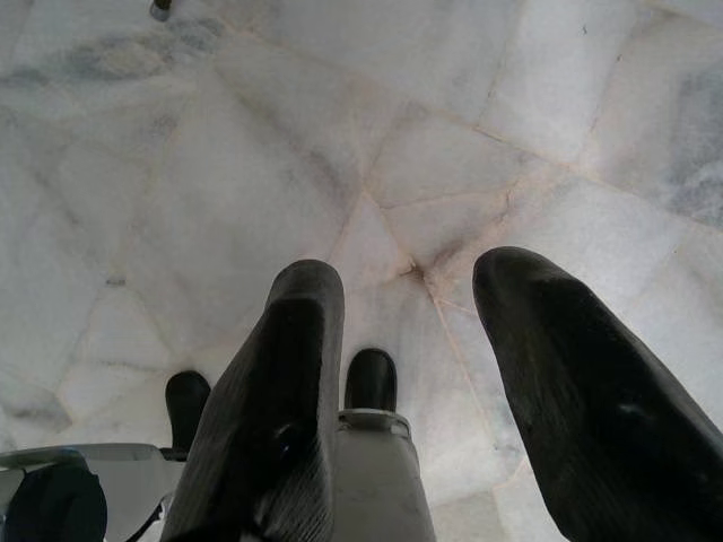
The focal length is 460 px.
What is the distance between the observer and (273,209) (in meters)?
0.68

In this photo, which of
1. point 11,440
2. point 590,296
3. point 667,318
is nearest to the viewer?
point 590,296

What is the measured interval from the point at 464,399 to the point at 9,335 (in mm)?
706

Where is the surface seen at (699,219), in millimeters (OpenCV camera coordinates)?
(460, -64, 621)

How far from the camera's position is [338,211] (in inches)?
26.17

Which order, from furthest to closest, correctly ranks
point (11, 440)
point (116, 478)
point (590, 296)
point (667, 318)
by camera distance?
point (11, 440) > point (667, 318) > point (116, 478) > point (590, 296)

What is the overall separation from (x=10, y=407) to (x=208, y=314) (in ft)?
1.16

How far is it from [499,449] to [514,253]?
0.61m

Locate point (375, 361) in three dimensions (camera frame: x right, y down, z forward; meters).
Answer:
(0.018, 0.132, 0.635)

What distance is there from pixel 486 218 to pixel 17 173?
73.6cm

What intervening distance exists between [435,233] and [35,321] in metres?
0.63

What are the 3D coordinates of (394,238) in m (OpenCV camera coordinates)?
(0.046, -0.040, 0.655)

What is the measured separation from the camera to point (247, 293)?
0.67m

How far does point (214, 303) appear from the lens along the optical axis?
2.221 feet

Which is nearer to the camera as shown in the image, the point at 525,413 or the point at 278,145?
the point at 525,413

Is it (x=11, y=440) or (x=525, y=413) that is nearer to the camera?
(x=525, y=413)

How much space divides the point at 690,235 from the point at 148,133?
31.50 inches

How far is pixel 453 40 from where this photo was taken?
65.8 centimetres

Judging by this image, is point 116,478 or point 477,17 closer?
point 116,478

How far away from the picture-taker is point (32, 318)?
71.1 centimetres

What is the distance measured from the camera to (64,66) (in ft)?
2.38

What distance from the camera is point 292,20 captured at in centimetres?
68.4

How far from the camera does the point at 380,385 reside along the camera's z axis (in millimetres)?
620
